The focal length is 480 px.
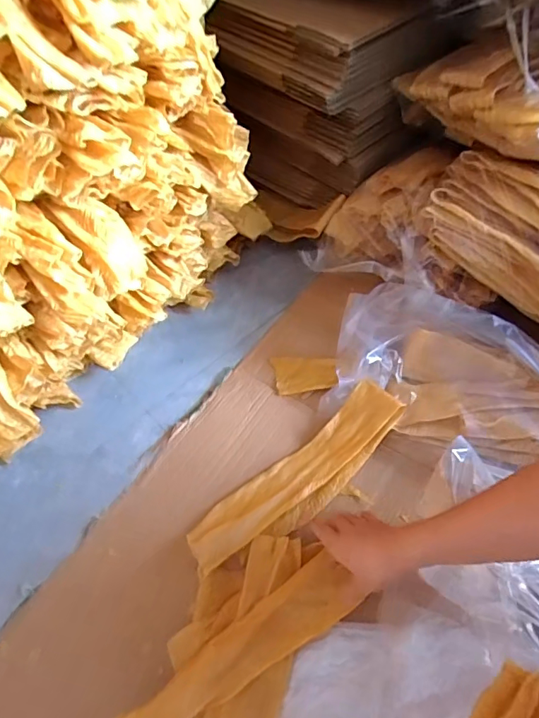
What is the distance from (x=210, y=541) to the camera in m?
0.589

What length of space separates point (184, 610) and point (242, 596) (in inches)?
3.21

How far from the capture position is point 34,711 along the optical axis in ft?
1.620

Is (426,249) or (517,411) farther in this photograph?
(426,249)

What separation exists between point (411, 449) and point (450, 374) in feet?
0.421

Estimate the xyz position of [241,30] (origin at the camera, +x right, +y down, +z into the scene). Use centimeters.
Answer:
(-4.5, -55.0, 83.8)

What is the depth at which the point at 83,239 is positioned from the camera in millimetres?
628

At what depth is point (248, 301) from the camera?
88.7cm

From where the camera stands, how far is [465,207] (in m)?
0.697

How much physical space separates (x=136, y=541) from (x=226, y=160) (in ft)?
1.824

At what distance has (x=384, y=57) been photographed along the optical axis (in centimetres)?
76.9

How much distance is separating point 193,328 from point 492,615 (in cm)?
61.8

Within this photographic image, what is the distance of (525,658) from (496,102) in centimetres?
64.1

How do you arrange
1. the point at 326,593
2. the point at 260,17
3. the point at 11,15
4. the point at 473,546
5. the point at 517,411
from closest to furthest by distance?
1. the point at 473,546
2. the point at 11,15
3. the point at 326,593
4. the point at 517,411
5. the point at 260,17

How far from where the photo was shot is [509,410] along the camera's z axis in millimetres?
636

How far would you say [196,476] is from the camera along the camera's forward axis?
0.681 meters

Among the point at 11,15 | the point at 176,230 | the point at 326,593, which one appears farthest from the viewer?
the point at 176,230

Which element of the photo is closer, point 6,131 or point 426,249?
point 6,131

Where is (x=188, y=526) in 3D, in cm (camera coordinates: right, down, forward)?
(-10.8, 22.6, 64.1)

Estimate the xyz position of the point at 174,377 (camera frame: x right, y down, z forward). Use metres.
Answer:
(-0.155, 0.031, 0.794)

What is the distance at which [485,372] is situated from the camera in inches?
26.43

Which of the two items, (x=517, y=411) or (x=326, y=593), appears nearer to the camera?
(x=326, y=593)

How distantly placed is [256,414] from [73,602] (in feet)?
1.098
